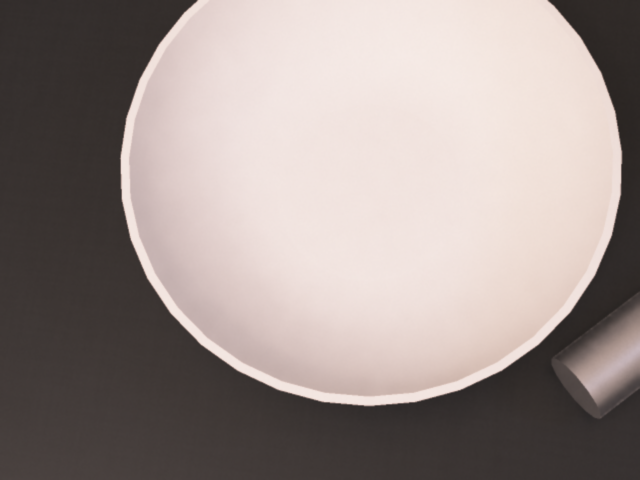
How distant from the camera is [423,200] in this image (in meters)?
0.45

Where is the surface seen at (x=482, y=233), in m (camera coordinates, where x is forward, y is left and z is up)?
(0.440, -0.062, 0.002)

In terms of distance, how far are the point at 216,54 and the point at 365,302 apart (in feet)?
0.36

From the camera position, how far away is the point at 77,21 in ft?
1.57

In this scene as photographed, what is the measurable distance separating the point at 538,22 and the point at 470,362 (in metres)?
0.13

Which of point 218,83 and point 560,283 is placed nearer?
point 560,283

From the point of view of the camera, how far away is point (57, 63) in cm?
47.4

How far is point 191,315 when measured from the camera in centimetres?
40.1

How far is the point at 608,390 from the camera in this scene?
1.318 feet

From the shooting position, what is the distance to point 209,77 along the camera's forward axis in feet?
1.46

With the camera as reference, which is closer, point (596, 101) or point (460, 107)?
point (596, 101)

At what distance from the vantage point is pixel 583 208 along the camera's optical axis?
415mm

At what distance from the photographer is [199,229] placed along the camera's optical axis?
1.424 ft

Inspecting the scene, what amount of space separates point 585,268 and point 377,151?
0.10 m

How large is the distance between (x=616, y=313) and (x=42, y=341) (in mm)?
215

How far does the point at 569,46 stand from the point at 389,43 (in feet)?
0.24

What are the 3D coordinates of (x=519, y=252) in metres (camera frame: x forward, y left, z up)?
(0.429, -0.074, -0.005)

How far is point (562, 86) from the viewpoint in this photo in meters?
0.43

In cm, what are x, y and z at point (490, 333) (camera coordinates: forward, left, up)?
(41.0, -6.1, -3.3)

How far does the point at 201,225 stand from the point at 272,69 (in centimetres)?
7.0
